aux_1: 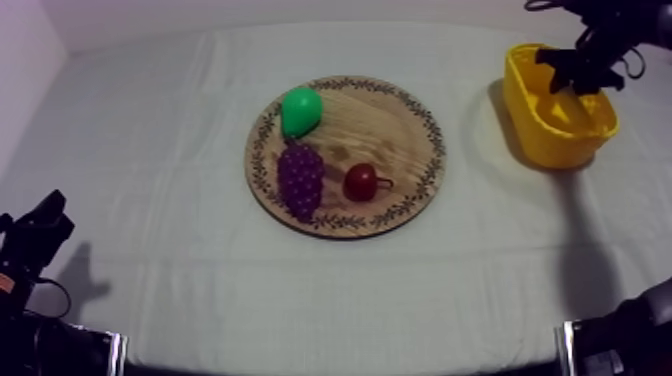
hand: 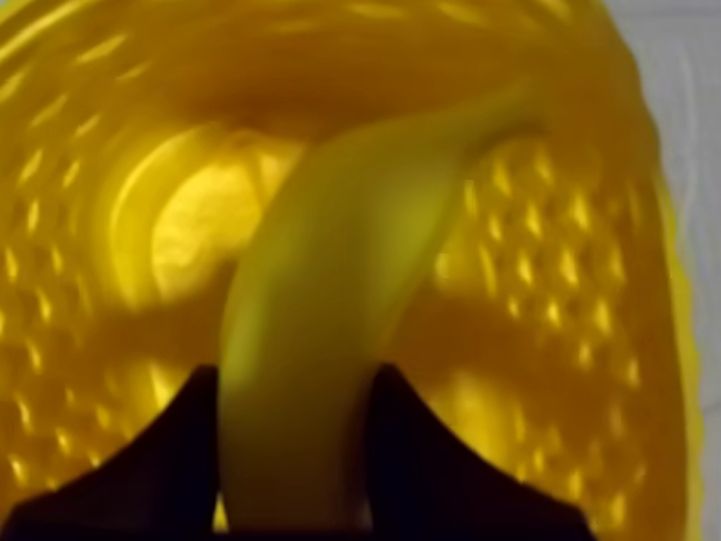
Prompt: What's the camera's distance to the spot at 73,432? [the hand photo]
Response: 17.0cm or so.

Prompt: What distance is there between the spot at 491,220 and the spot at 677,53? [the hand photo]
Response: About 12.7cm.

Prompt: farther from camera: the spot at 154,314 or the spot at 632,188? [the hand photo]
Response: I'd go with the spot at 154,314.

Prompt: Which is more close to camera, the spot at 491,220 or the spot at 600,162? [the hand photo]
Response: The spot at 600,162, by the look of it.

